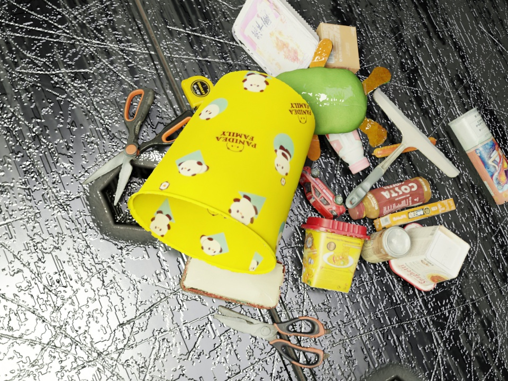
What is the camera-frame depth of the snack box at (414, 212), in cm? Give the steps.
Opposite edges: (374, 225), (454, 204)
Actual size across the view ≈ 16.9 cm
Apparent size = √((454 − 374)² + (225 − 204)²) = 83 px
Focal length ≈ 490 px
Distance from the camera = focal length × actual size / apparent size = 490 × 16.9 / 83 = 99.8 cm
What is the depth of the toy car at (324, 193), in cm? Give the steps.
Opposite edges: (301, 173), (344, 213)
Actual size across the view ≈ 11.4 cm
Apparent size = √((344 − 301)² + (213 − 173)²) = 59 px
Distance from the camera = focal length × actual size / apparent size = 490 × 11.4 / 59 = 94.7 cm
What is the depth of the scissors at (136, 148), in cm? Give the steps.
Opposite edges: (151, 89), (84, 184)
Actual size across the view ≈ 20.7 cm
Apparent size = √((151 − 84)² + (184 − 89)²) = 116 px
Distance from the camera = focal length × actual size / apparent size = 490 × 20.7 / 116 = 87.4 cm
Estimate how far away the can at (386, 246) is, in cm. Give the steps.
Opposite edges: (361, 253), (411, 241)
Actual size across the view ≈ 9.8 cm
Apparent size = √((411 − 361)² + (253 − 241)²) = 51 px
Distance from the camera = focal length × actual size / apparent size = 490 × 9.8 / 51 = 94.2 cm
